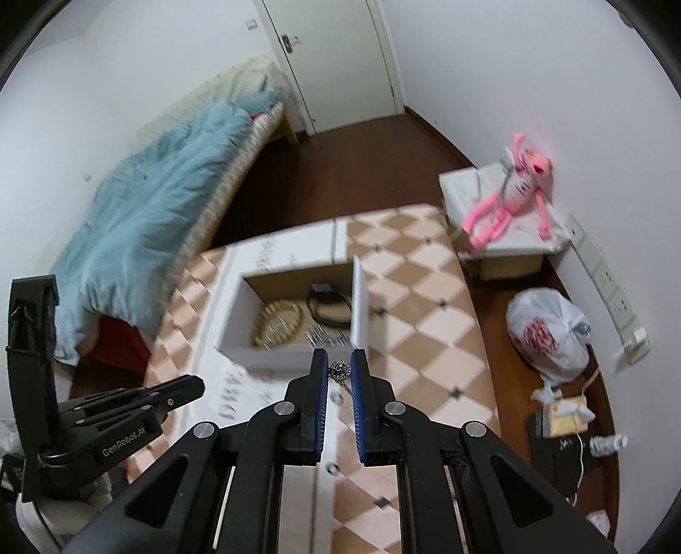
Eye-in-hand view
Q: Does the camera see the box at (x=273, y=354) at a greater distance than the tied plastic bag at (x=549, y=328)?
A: No.
